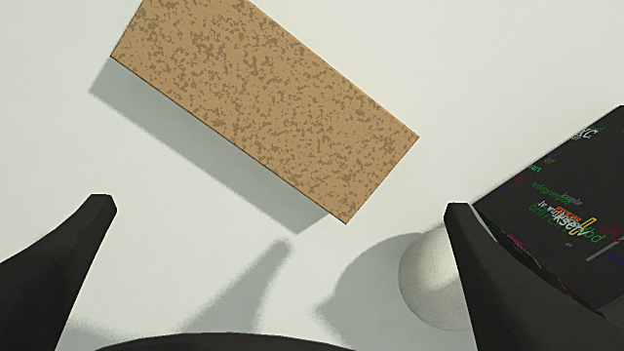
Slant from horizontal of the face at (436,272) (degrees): 48
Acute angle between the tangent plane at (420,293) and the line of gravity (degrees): 40
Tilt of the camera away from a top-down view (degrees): 16
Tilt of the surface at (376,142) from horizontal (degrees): 0
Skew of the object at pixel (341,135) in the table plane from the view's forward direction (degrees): 51
